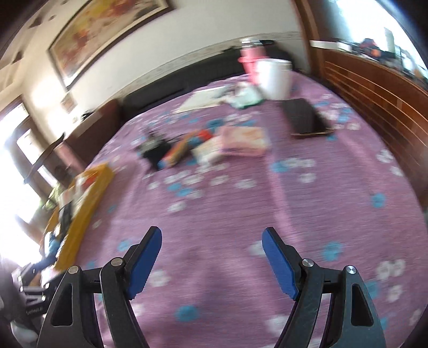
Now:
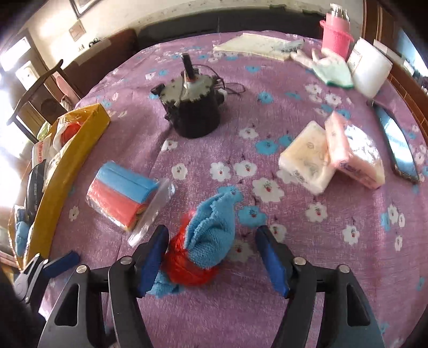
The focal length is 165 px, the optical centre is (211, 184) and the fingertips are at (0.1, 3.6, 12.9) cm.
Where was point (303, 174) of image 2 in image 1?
[207, 163]
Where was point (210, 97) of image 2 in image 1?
[162, 145]
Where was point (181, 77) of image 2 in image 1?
[149, 139]
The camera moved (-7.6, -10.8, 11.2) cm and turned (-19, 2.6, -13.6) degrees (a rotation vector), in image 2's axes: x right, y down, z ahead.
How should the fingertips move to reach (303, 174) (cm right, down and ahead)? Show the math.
In image 1: (207, 163)
Lens distortion: too large to triangulate
Depth by eye ≈ 12.0 cm
Right of the camera ≈ 7.5 cm
Down from the camera ≈ -0.9 cm
Offset = (right, down, depth) − fingertips = (7.5, -0.9, 12.0) − (0.1, 3.6, 12.9) = (7.4, -4.5, -0.9) cm
Would the fingertips close on that exact spot? no
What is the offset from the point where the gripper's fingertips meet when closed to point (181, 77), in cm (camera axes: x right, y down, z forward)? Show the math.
In image 1: (149, 139)
Lens distortion: too large to triangulate
Depth by eye ≈ 15.4 cm
Right of the camera ≈ -3.3 cm
Down from the camera ≈ -12.0 cm
Offset = (right, down, depth) − fingertips = (-3.3, -12.0, 15.4) − (0.1, 3.6, 12.9) = (-3.4, -15.6, 2.5) cm
Would the fingertips close on that exact spot? no
